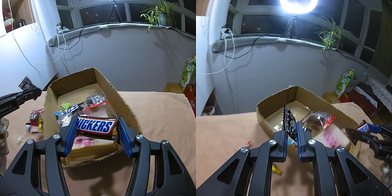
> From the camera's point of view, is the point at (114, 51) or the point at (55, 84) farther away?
The point at (114, 51)
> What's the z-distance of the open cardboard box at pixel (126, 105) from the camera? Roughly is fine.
0.17 m
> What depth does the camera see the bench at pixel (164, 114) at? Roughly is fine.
0.20 m
